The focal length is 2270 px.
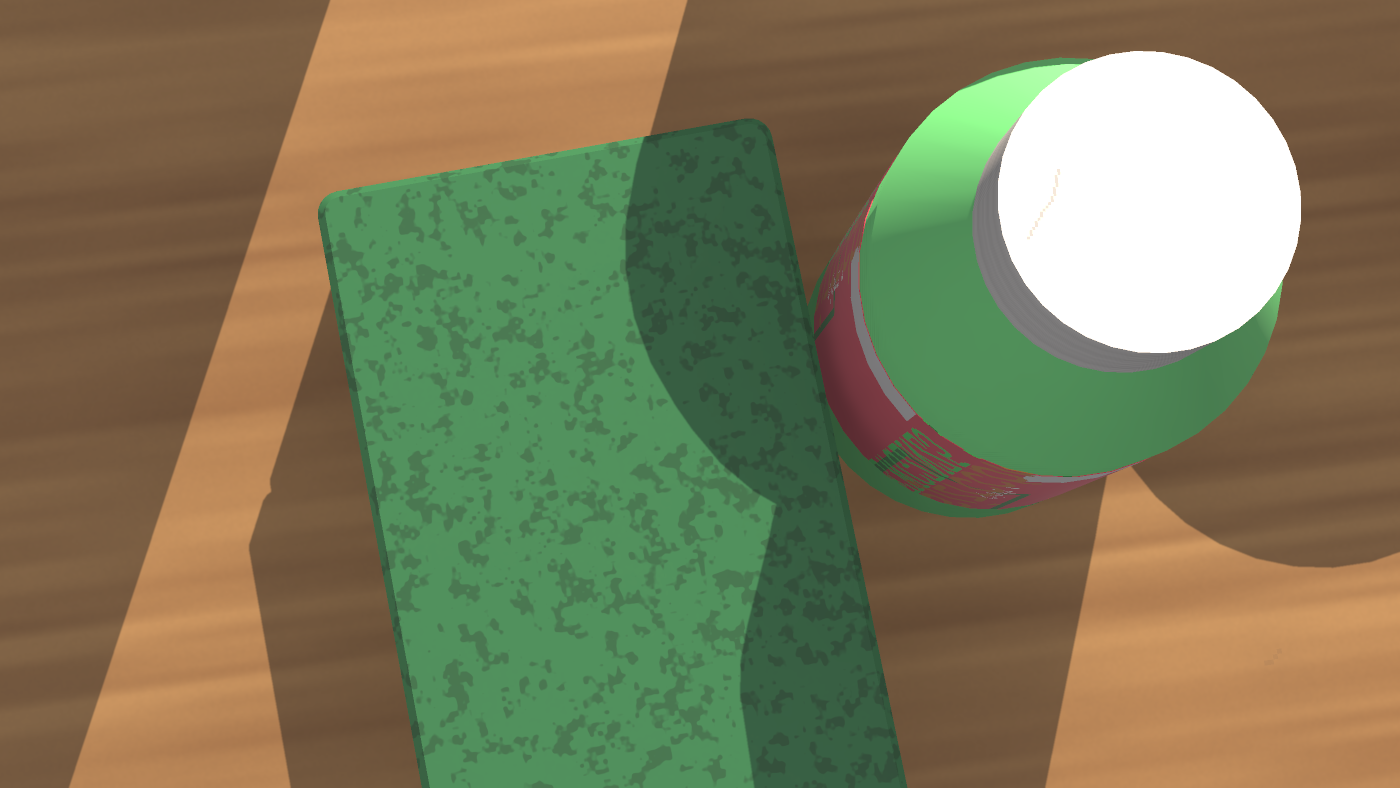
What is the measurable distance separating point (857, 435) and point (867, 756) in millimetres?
42

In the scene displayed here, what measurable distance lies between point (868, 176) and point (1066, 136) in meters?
0.099

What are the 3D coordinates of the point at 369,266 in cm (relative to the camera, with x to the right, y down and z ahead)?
(-4.1, -1.6, 28.0)

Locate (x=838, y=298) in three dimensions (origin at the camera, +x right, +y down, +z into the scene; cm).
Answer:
(1.7, -1.2, 27.6)

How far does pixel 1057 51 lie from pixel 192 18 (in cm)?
12.2

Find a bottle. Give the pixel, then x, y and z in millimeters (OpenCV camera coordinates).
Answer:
(1055,281), at (34, -11, 219)

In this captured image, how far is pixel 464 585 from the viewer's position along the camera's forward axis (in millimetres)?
276

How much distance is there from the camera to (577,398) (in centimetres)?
28.0

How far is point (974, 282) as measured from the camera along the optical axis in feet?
0.768

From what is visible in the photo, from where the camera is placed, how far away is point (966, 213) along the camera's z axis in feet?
0.771

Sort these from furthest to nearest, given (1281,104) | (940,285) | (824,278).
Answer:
(1281,104), (824,278), (940,285)

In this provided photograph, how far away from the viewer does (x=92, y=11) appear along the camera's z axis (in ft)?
1.033

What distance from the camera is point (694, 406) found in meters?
0.281

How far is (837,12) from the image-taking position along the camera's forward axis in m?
0.322

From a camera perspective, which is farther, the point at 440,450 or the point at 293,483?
the point at 293,483

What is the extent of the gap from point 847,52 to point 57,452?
0.401 ft

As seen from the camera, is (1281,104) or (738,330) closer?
(738,330)

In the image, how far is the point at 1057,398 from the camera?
237 mm
